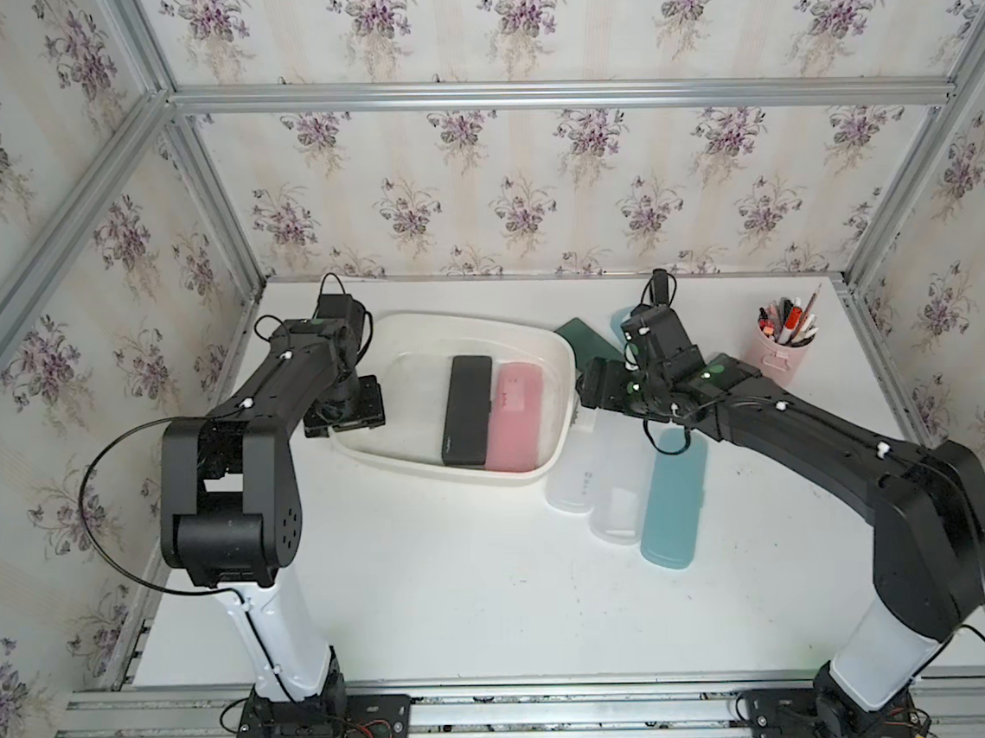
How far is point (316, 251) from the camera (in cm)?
121.5
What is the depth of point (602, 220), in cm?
118.1
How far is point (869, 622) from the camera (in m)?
0.575
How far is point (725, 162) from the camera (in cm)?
109.7
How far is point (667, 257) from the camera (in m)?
1.247
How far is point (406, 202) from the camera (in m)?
1.146
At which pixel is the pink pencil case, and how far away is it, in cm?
(515, 399), 103.8 cm
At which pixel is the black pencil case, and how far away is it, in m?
(468, 408), 1.016 m
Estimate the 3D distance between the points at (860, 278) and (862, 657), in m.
0.843
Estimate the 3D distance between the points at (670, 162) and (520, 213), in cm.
28.3
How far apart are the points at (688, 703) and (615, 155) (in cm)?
82.5
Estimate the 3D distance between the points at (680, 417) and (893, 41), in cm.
70.2
